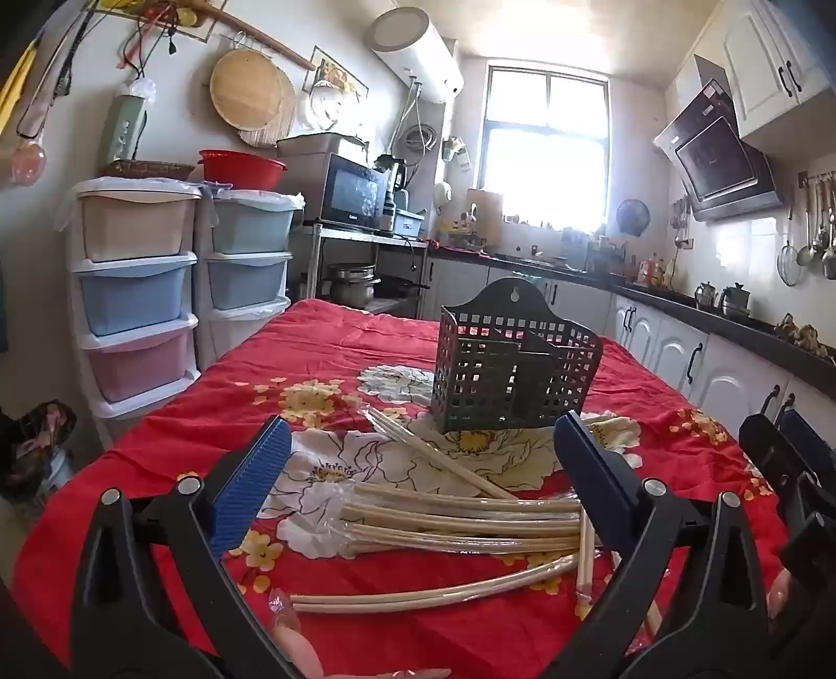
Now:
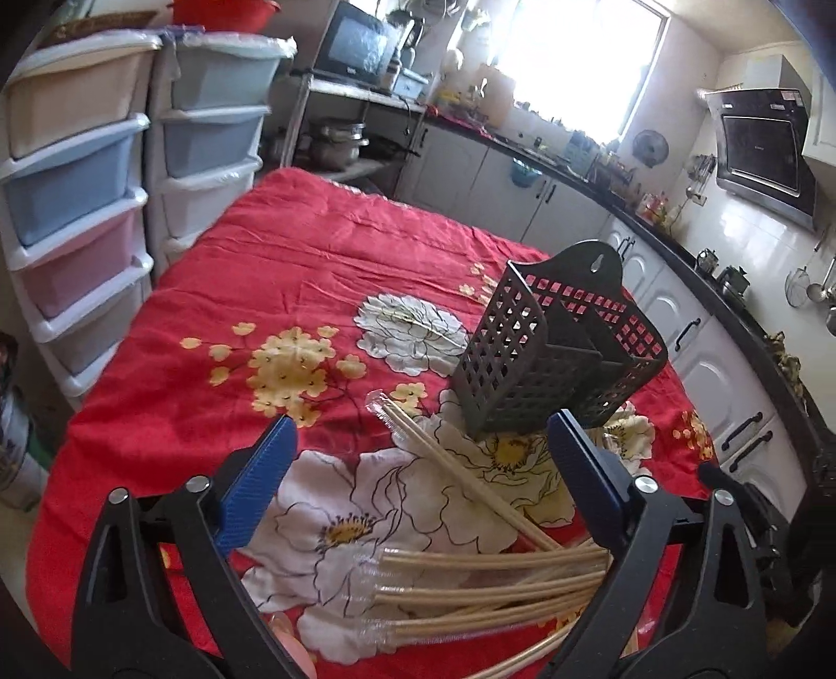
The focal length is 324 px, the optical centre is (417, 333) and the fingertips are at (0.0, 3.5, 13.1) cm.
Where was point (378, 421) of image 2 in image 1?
[367, 421]
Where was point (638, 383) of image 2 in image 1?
[584, 376]
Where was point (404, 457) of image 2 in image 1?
[381, 437]
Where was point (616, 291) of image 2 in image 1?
[546, 313]
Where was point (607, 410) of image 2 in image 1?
[565, 406]
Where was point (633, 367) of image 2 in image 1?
[566, 358]
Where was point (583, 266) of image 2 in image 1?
[504, 298]
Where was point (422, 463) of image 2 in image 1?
[397, 444]
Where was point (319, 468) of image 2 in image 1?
[319, 435]
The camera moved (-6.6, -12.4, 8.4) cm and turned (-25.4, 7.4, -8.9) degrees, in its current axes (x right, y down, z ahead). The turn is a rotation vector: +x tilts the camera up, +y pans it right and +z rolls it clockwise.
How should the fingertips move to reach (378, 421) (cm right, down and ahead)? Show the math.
In image 1: (367, 421)
Lens distortion: small
Without the rotation = (367, 421) rotated by (25.4, -7.4, 8.9) degrees = (322, 263)
Shift in y = 263 - 421 = -158 px
Pixels from centre = 263 - 333 = -70 px
Depth = (focal length · move down - pixels from centre · move ahead) / shift = (324 · (-12.4) - (-70) · 8.4) / (-158) = (-4017.6 - (-588)) / (-158) = -3429.6 / (-158) = 21.7 cm
Right of the camera ≈ -2.7 cm
Down from the camera ≈ 6.1 cm
Offset = (right, down, depth) - fingertips = (-2.7, 6.1, 21.7) - (0.0, 3.5, 13.1) = (-2.7, 2.6, 8.6) cm
Between the fingers? no
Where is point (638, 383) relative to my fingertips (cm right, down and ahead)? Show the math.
In image 1: (584, 376)
Lens distortion: large, but it has little effect on this depth
Without the rotation = (584, 376) rotated by (25.4, -7.4, 8.9) degrees = (540, 253)
Shift in y = 253 - 383 = -130 px
Pixels from centre = 253 - 333 = -80 px
Depth = (focal length · move down - pixels from centre · move ahead) / shift = (324 · (-12.4) - (-80) · 8.4) / (-130) = (-4017.6 - (-672)) / (-130) = -3345.6 / (-130) = 25.7 cm
Right of the camera ≈ 21.5 cm
Down from the camera ≈ 4.9 cm
Offset = (right, down, depth) - fingertips = (21.5, 4.9, 25.7) - (0.0, 3.5, 13.1) = (21.5, 1.4, 12.6) cm
Between the fingers? no
